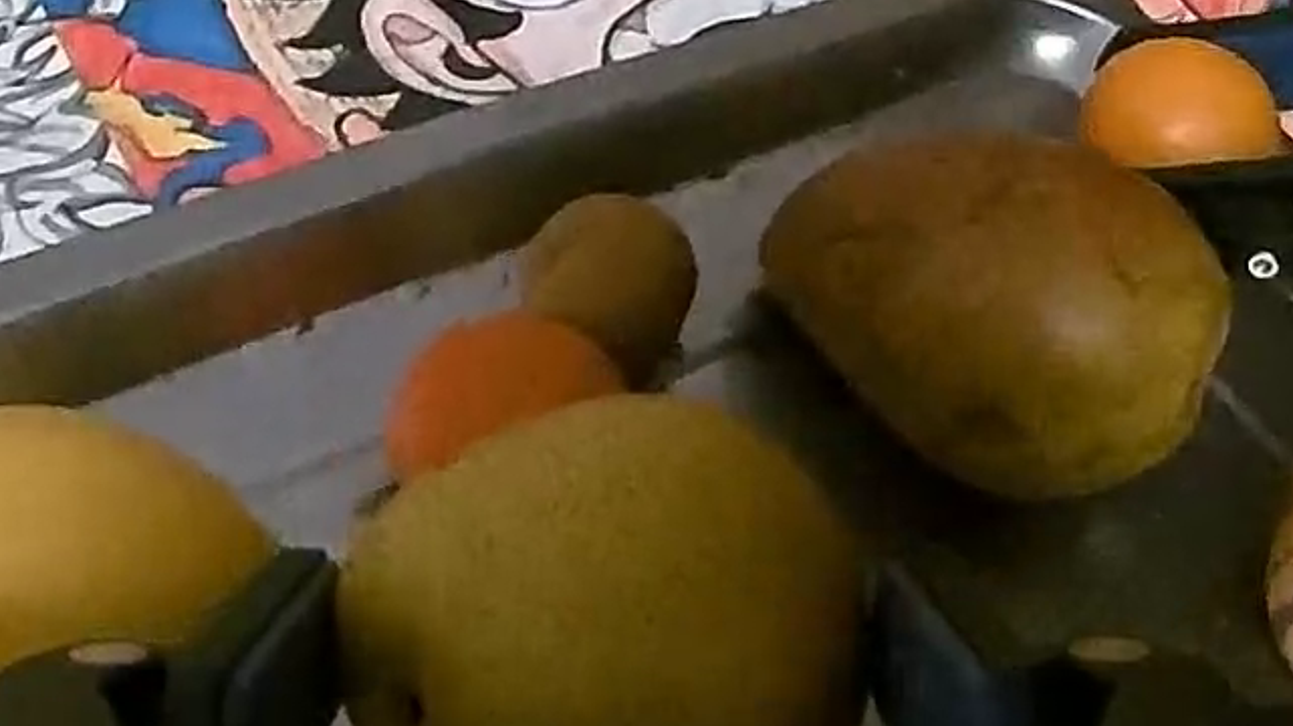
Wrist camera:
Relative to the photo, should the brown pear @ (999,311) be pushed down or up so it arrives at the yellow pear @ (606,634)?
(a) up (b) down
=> b
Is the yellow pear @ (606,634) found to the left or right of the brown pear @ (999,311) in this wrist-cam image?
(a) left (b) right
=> a
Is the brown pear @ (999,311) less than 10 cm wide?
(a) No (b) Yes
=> b
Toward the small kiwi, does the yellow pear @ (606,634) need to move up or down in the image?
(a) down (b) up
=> b
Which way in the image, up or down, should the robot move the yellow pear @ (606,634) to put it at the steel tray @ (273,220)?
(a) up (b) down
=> a
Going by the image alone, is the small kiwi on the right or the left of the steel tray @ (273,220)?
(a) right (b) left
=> a
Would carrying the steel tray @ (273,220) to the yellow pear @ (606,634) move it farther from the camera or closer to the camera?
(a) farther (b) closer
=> b
